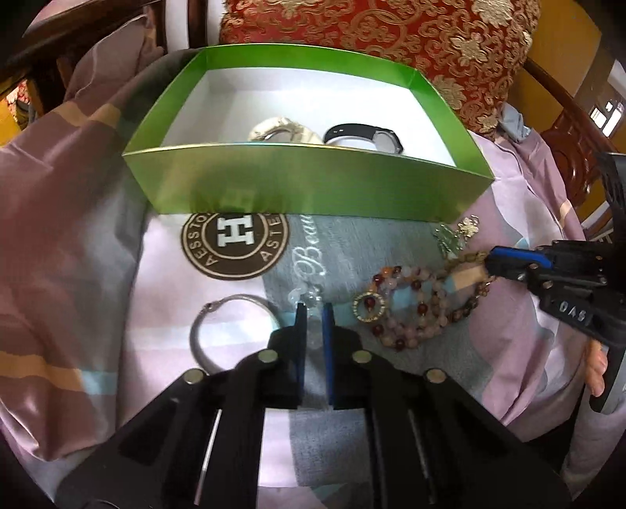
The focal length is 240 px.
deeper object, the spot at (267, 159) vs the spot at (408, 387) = The spot at (267, 159).
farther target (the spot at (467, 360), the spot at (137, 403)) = The spot at (467, 360).
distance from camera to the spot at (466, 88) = 23.0 centimeters.
